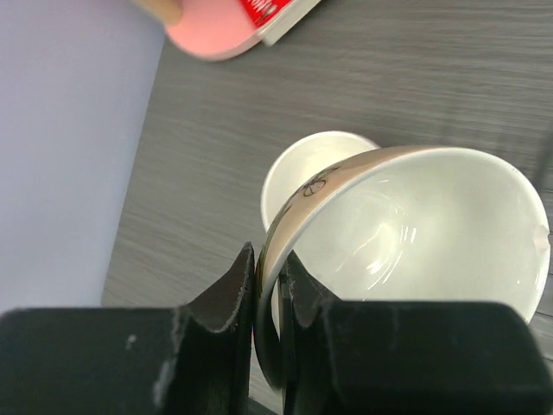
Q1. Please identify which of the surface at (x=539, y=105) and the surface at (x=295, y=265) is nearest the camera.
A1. The surface at (x=295, y=265)

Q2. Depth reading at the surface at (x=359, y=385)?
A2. Approximately 3.3 cm

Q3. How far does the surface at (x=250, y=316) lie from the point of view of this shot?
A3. Approximately 9.5 cm

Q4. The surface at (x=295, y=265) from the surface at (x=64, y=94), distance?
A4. Approximately 38.4 cm

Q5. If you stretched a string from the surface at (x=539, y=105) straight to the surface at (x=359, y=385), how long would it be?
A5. Approximately 32.6 cm

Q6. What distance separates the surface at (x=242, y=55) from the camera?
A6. Approximately 38.9 cm

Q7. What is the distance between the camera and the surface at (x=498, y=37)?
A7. Approximately 28.2 cm

